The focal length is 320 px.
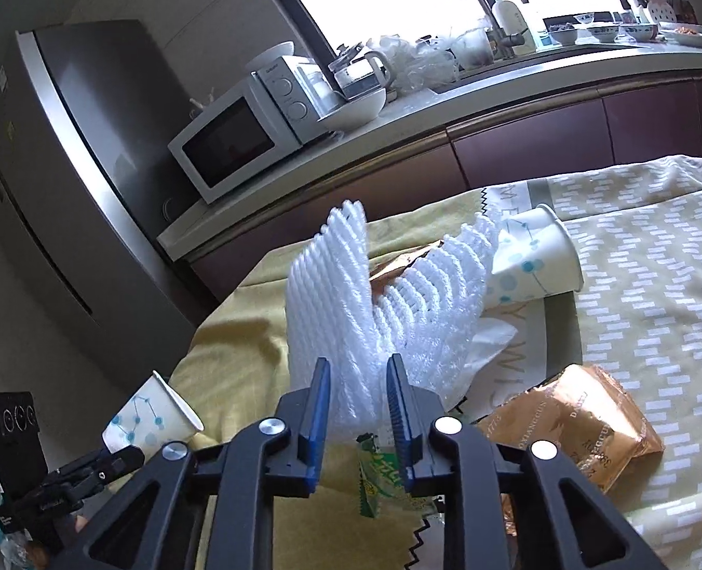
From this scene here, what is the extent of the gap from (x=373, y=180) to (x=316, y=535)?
0.570m

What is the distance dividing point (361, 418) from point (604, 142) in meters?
0.684

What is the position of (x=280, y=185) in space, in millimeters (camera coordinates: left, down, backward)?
(144, -204, -623)

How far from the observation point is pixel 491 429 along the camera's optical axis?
137 millimetres

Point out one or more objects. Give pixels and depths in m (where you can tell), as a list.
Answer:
- white foam net sleeve (383, 303)
- fridge (67, 163)
- green wrapper (383, 474): 0.115 m
- gold foil bag (576, 428): 0.105 m

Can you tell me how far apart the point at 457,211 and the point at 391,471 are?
0.275 meters

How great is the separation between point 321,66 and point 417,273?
1.120 meters

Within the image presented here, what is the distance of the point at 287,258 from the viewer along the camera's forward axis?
466mm

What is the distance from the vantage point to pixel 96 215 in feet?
2.029

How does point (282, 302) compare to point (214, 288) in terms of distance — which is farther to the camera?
point (214, 288)

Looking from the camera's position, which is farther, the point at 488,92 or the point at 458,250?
the point at 488,92

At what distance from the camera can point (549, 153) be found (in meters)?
0.486

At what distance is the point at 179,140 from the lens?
777 millimetres

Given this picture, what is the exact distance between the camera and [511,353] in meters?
0.177

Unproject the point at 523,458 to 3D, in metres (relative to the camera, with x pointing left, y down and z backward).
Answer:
(-0.043, 0.043, -0.063)

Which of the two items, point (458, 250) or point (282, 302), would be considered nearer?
point (458, 250)

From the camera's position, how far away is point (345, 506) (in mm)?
150

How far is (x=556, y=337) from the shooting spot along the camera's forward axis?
166 mm
